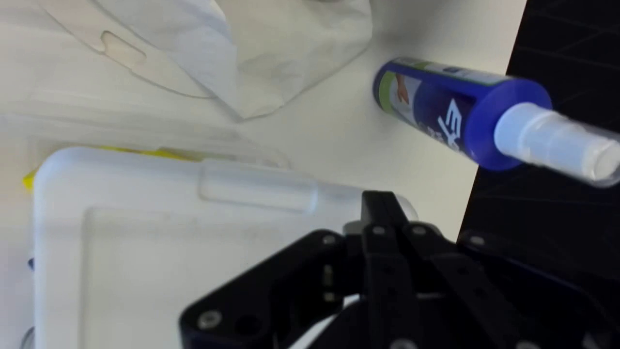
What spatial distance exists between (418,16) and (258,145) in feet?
0.55

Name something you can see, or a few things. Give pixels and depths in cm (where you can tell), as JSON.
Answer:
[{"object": "blue spray bottle", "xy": [436, 106], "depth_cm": 21.5}, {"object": "lid", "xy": [159, 277]}]

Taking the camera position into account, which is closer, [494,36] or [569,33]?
[494,36]

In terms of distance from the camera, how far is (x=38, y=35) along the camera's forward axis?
0.781 ft

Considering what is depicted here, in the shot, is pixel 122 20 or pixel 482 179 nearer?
pixel 122 20

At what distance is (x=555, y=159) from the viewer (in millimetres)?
162

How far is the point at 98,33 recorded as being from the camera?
243mm

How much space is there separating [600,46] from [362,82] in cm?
138.8

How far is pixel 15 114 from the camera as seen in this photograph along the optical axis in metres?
0.25

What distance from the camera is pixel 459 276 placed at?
95 millimetres

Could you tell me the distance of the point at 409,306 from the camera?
0.08m

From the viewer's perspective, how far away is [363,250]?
11.5cm

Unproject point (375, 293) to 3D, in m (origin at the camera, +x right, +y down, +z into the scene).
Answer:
(0.015, 0.029, 0.088)

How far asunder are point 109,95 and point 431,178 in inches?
11.35

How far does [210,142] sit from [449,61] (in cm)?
21.6

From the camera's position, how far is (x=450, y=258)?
103 millimetres

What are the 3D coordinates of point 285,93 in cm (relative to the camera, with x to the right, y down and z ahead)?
(-2.2, -6.6, 28.3)

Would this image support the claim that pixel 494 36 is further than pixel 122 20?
Yes
